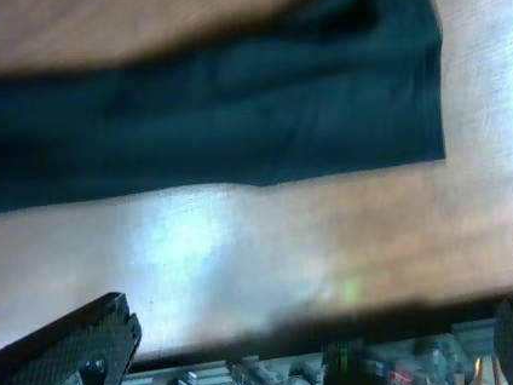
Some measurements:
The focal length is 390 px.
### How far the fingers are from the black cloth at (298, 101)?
roughly 0.155m

